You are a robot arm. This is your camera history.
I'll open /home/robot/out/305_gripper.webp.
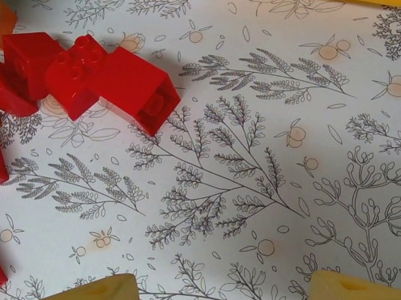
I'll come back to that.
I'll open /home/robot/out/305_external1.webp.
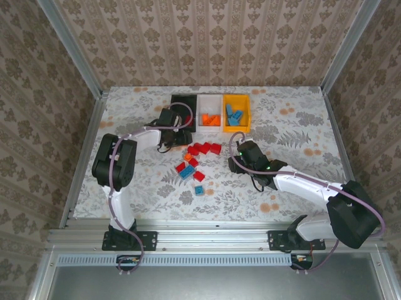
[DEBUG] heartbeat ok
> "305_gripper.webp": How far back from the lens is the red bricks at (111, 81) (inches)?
~7.3 in
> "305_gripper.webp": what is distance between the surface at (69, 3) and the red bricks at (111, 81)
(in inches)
~4.6 in
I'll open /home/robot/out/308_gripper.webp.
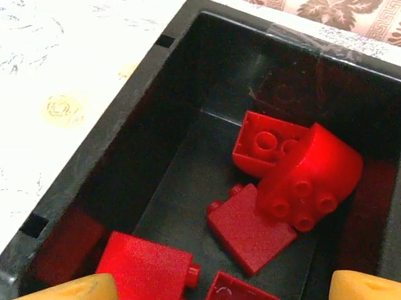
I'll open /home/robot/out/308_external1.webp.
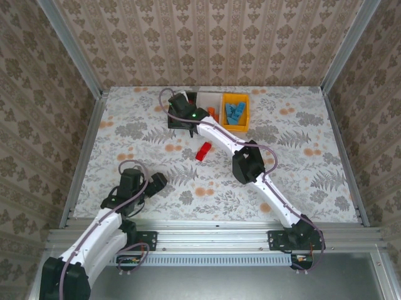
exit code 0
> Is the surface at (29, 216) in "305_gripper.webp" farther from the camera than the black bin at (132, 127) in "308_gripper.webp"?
Yes
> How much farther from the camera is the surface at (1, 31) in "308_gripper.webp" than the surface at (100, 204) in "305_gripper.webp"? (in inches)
2.2 in
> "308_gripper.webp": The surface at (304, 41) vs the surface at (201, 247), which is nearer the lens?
The surface at (304, 41)
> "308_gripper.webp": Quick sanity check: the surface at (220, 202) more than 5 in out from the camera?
Yes
